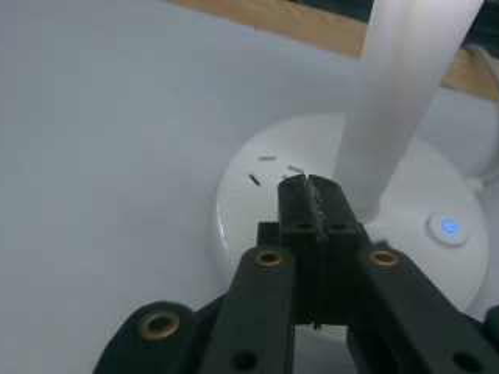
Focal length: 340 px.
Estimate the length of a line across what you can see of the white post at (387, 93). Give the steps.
Actual span ≈ 2.1 cm
Edge pixels: (357, 78), (425, 112)
Apparent span = √((425 − 357)² + (112 − 78)²) = 76 px
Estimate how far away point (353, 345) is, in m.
0.074
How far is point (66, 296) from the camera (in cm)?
14.5
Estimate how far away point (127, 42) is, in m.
0.258
